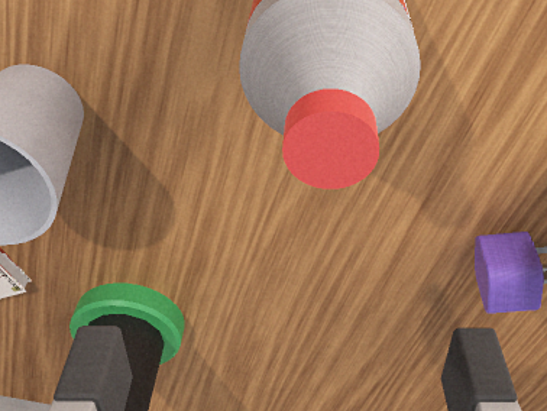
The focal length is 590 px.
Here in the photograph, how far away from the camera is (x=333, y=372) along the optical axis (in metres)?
0.548

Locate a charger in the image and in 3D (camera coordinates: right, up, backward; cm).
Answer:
(511, 271), at (15.8, -4.3, -38.9)

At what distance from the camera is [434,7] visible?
1.027ft

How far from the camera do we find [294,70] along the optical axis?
7.56 inches

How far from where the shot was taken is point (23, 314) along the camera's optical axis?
51.8cm

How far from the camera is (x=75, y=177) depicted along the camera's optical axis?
16.22 inches

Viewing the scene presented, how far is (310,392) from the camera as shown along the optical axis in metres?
0.572

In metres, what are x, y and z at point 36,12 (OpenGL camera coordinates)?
(-0.133, 0.109, -0.332)

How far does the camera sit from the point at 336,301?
48.2 cm

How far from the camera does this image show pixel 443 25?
31.9 centimetres

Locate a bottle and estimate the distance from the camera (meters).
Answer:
(329, 44), 0.190 meters
